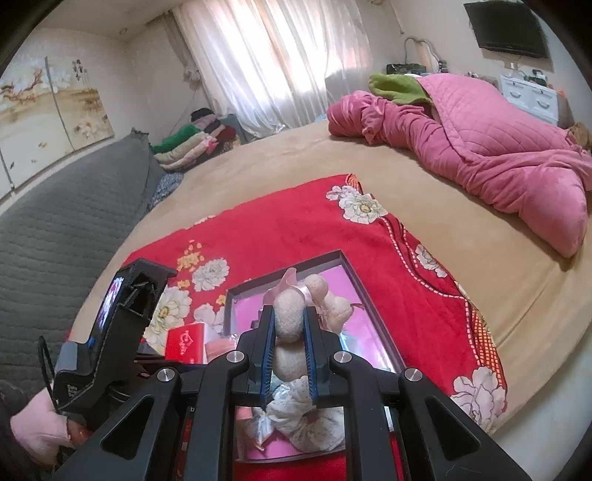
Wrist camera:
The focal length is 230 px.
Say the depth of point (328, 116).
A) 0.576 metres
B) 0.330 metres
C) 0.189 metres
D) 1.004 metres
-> D
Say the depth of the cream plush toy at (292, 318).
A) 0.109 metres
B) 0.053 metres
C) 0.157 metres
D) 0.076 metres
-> A
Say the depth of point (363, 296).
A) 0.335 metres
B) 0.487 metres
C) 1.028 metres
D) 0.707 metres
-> A
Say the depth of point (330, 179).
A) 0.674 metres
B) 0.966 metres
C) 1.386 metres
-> A
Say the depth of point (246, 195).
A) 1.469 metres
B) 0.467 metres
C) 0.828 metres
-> C
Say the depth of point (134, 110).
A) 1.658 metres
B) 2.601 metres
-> A
